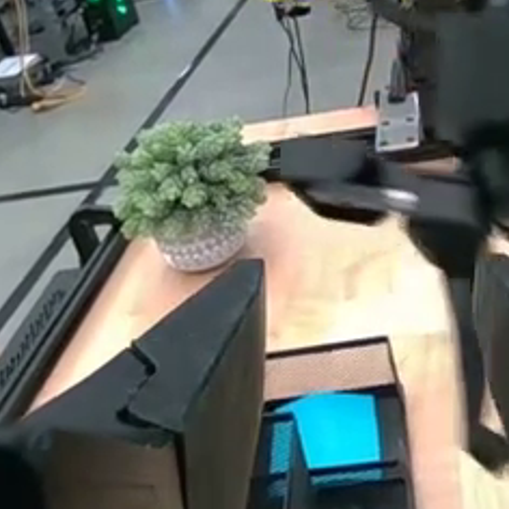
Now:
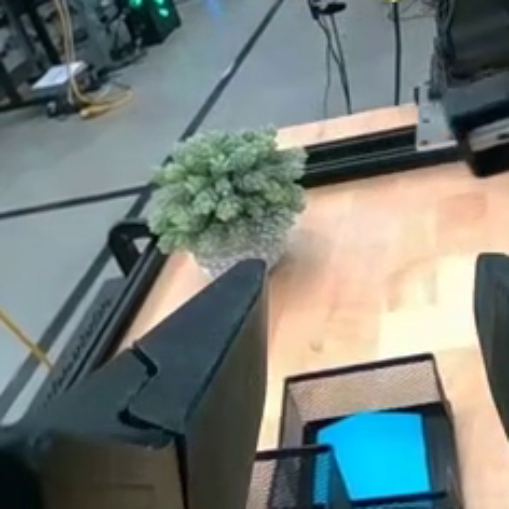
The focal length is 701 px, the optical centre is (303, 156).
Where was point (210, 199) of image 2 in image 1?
[175, 186]
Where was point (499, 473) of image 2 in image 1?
[447, 449]
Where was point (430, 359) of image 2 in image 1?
[384, 342]
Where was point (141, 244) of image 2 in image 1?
[101, 231]
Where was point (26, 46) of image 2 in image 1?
out of view
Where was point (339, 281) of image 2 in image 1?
[298, 271]
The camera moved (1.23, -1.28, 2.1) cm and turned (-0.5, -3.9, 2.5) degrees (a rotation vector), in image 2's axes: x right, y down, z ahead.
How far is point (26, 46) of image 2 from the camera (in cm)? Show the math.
In image 1: out of view, so can't triangulate
Depth by eye ≈ 501.9 cm
